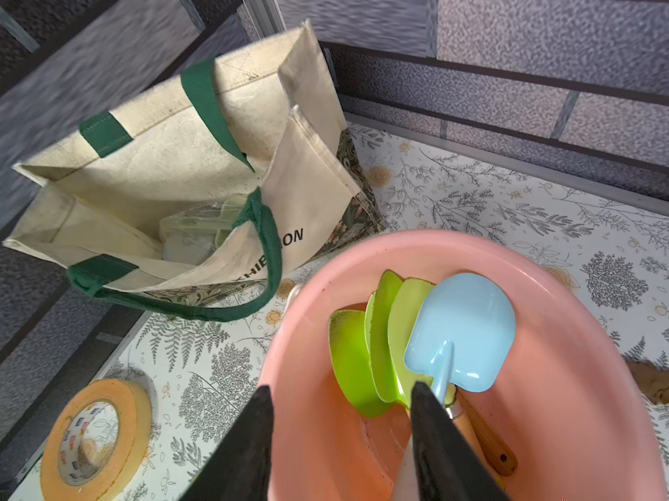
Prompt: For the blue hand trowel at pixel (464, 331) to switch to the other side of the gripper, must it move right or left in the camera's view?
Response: left

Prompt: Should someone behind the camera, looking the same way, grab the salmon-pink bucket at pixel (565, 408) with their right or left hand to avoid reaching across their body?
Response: right

